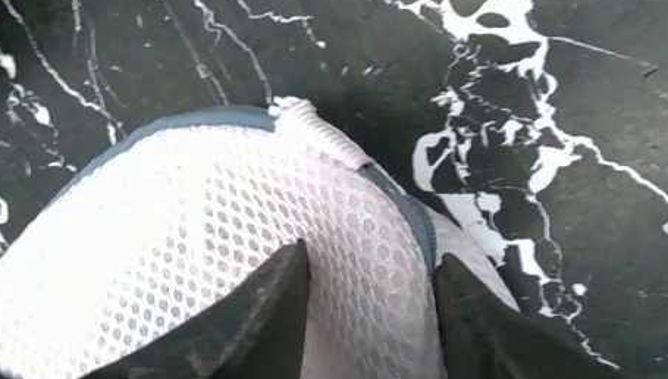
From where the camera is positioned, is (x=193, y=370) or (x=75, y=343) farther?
(x=75, y=343)

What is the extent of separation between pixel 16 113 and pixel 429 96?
0.16 metres

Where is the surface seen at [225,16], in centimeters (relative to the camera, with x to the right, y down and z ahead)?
(-3.6, -5.8, 21.6)

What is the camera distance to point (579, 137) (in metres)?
0.20

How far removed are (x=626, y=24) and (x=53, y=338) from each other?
175 millimetres

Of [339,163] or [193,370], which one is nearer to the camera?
[193,370]

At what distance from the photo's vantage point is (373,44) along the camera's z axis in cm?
20.6

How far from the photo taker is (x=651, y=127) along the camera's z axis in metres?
0.19

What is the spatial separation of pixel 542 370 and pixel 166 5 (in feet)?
0.61

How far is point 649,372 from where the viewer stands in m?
0.21

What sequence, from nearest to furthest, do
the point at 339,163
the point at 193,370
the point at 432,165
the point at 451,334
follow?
1. the point at 193,370
2. the point at 451,334
3. the point at 339,163
4. the point at 432,165

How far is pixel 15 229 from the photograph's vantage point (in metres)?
0.27

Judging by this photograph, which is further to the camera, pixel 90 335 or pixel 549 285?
pixel 549 285

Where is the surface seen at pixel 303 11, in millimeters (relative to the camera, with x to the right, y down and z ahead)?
(-10, -58, 208)

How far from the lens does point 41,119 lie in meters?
0.25

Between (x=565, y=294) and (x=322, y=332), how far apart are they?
10.9 cm

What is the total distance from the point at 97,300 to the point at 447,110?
4.68 inches

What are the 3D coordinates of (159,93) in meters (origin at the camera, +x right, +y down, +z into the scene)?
(-0.062, -0.034, 0.231)

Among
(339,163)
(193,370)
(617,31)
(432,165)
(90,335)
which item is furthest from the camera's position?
(432,165)

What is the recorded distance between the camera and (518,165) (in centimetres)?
20.4

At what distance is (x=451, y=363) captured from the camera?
0.11m

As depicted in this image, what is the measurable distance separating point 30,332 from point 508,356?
114 millimetres

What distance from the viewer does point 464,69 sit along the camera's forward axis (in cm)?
20.0
